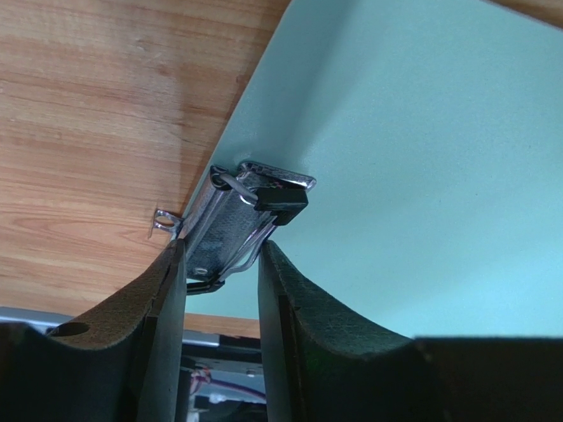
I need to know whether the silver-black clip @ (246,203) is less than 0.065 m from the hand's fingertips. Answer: Yep.
